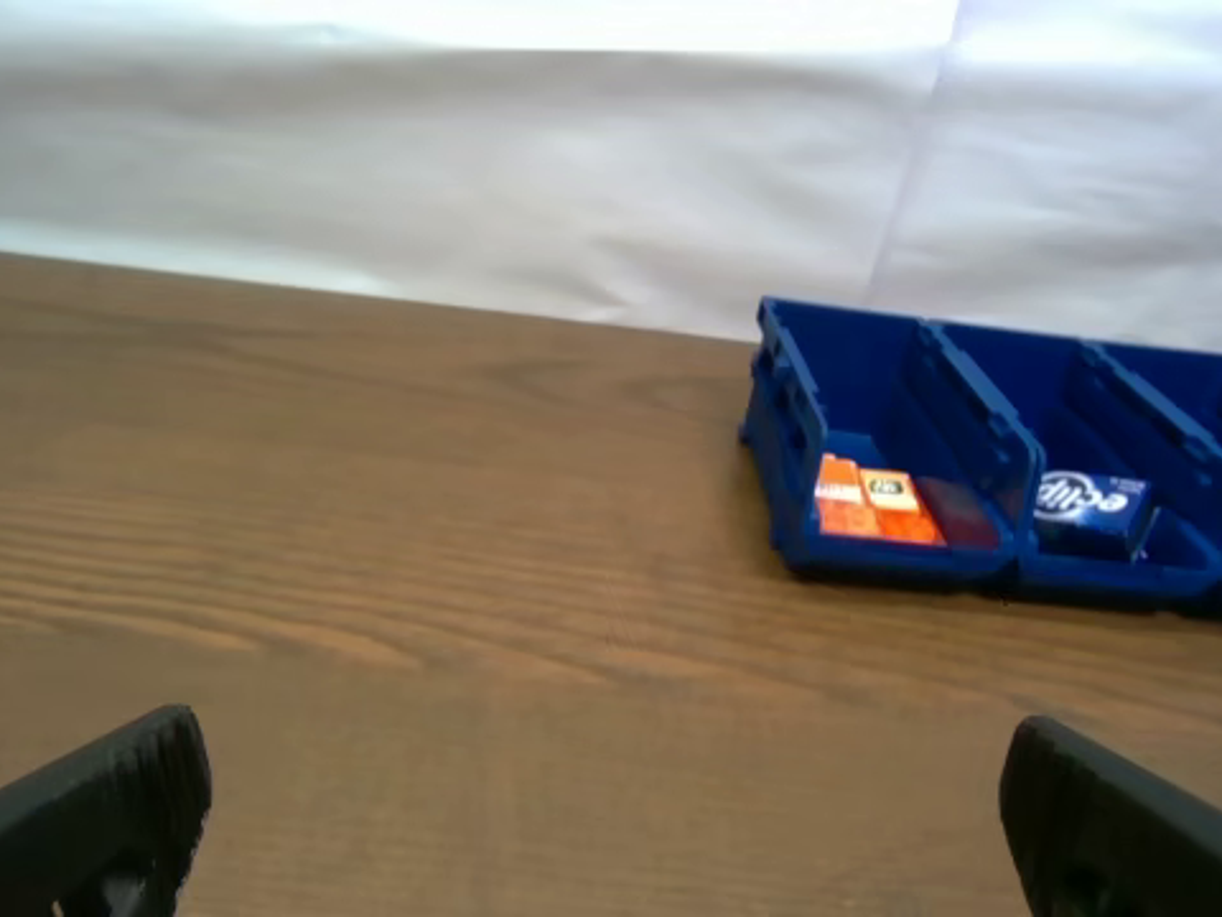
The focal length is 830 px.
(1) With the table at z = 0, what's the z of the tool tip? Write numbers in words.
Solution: Seventeen centimetres
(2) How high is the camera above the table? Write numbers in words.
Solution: Twenty-five centimetres
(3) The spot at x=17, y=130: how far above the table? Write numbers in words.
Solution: Nine centimetres
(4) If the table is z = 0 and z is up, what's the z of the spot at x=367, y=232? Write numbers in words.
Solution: Five centimetres
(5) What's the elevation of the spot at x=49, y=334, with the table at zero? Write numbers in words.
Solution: Zero centimetres
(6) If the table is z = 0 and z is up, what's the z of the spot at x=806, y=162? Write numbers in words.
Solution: Fourteen centimetres
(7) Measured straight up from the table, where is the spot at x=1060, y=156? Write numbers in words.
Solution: Sixteen centimetres
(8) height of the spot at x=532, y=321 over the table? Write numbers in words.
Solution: Zero centimetres
